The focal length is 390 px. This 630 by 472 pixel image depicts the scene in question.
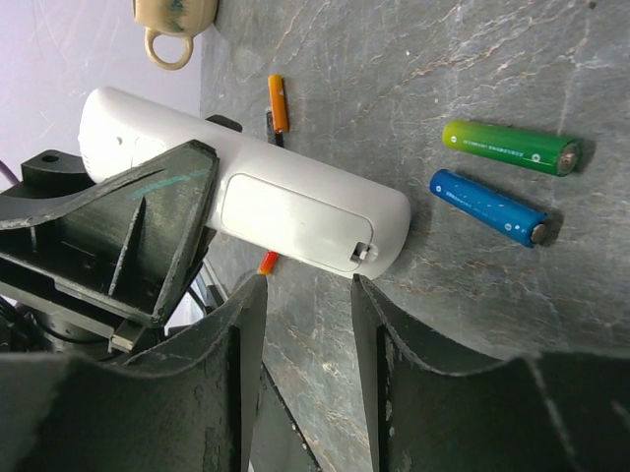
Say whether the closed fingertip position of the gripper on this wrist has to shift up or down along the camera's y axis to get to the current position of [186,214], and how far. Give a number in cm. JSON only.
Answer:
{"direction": "up", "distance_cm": 2.7}

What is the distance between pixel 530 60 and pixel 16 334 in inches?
10.78

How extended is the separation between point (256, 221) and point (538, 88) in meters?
0.106

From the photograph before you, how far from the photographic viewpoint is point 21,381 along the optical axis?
0.108 ft

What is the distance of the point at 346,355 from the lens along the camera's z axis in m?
0.219

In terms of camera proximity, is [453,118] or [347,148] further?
[347,148]

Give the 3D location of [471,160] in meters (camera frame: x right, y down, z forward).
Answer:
(0.056, -0.027, 0.136)

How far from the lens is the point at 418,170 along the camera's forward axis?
0.523ft

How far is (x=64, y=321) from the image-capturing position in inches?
7.62

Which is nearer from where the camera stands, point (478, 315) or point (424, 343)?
point (424, 343)

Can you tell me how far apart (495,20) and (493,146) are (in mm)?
44

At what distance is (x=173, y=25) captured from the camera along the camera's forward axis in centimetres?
42.8

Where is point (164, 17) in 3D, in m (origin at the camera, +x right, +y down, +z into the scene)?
(-0.163, -0.241, 0.418)

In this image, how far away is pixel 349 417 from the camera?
0.713 ft

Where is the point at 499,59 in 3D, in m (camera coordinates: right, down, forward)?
(0.060, -0.058, 0.124)

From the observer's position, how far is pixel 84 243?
17.0 centimetres

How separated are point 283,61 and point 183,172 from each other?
6.91 inches

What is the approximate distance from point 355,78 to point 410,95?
1.83 inches

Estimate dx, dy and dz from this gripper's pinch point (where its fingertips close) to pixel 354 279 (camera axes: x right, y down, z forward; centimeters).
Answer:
(1.7, -0.3, -1.0)

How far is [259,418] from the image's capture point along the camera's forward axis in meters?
0.361

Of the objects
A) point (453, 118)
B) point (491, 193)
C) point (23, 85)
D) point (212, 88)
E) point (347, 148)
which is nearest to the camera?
point (491, 193)

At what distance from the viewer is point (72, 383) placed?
1.36 inches

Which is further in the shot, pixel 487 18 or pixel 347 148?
pixel 347 148

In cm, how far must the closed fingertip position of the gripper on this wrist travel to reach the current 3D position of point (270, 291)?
18.3

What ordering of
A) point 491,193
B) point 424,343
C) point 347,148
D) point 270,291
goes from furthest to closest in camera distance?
point 270,291, point 347,148, point 491,193, point 424,343

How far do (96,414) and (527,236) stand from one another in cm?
11.0

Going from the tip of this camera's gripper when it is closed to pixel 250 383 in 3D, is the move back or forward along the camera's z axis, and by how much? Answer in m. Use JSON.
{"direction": "back", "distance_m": 0.039}
